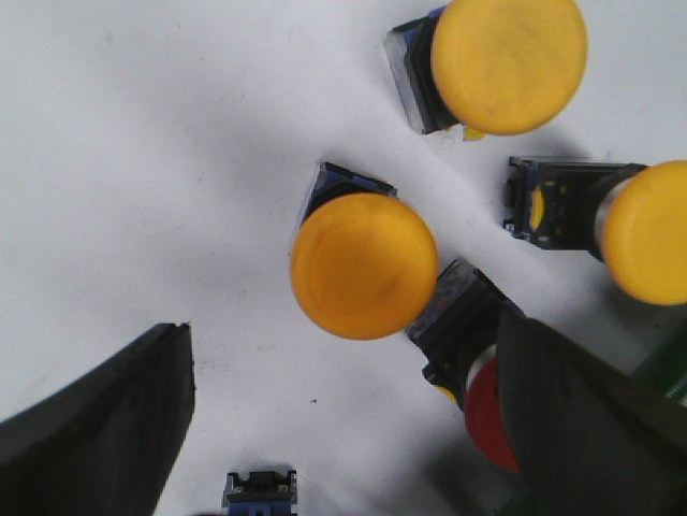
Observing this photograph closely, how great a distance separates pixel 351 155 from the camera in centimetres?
20.2

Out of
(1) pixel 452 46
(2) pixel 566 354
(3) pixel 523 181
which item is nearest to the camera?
(2) pixel 566 354

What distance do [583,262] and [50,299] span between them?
21.2 centimetres

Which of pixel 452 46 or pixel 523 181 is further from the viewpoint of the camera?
pixel 523 181

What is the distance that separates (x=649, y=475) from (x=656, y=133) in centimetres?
18.2

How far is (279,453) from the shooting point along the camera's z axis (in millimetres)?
226

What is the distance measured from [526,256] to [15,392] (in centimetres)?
21.1

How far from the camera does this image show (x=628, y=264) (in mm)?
140

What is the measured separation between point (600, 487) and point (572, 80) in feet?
0.306

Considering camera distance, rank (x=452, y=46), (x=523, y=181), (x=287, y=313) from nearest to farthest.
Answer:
(x=452, y=46) < (x=523, y=181) < (x=287, y=313)

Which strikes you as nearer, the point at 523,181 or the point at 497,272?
the point at 523,181

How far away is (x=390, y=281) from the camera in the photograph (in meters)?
0.135

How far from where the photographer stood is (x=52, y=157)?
0.191 meters

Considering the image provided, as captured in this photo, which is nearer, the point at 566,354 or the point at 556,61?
the point at 566,354

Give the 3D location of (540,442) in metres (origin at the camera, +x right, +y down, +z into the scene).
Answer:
(0.036, 0.038, 0.097)

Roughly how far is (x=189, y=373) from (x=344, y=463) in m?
0.141

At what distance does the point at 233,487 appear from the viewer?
0.717 feet

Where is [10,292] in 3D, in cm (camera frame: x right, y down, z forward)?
(-12.6, 2.2, 20.0)

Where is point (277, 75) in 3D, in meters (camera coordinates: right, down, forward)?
(-0.024, -0.058, 0.193)

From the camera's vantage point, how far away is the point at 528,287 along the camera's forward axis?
221 millimetres

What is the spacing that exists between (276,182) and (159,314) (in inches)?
2.74

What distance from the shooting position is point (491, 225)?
0.700 feet

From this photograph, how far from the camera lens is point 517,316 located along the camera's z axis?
0.376 feet
